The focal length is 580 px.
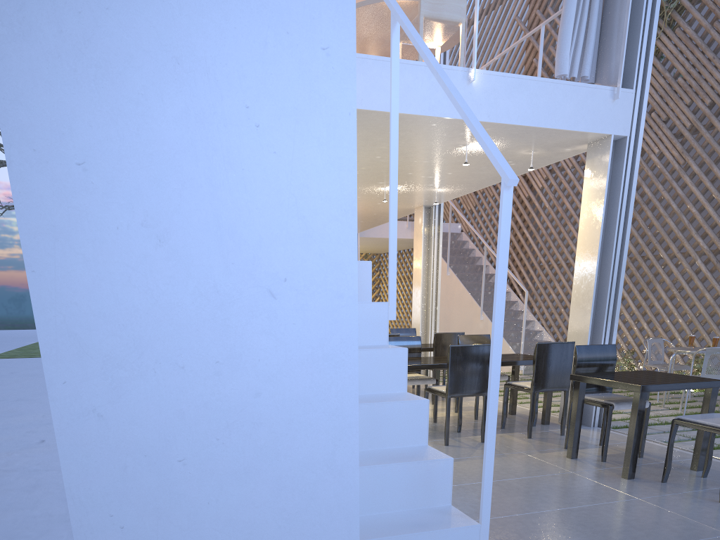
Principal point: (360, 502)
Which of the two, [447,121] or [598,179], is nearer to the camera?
[447,121]

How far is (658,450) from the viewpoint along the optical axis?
2358 millimetres

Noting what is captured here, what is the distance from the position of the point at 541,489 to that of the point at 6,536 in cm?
157

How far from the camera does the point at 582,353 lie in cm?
227

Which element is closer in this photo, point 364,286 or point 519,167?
point 364,286

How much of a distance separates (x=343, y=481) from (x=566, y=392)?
2.39m

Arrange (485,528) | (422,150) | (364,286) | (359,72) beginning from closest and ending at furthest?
1. (485,528)
2. (364,286)
3. (359,72)
4. (422,150)

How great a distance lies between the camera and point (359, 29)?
8.35 feet

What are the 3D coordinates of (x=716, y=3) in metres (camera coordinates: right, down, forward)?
(2.23, -3.11, 3.61)

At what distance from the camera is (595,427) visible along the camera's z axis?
2.79 meters

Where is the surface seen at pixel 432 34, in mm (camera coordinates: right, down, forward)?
(289, -1860, 2296)

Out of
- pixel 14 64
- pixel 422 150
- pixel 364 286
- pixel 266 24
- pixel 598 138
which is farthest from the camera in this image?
pixel 422 150

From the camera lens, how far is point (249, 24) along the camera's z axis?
0.31 m

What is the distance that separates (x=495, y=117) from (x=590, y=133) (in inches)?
17.9

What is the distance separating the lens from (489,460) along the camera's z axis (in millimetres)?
977

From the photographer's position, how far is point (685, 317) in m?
5.59

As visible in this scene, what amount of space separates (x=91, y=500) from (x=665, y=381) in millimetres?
2017

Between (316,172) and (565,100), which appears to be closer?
(316,172)

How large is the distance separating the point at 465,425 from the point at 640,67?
1.59 metres

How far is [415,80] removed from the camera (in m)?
2.08

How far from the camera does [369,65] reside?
6.62ft

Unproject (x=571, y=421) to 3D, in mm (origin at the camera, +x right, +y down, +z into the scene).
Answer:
(807, -310, 2210)

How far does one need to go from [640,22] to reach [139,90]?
287 cm
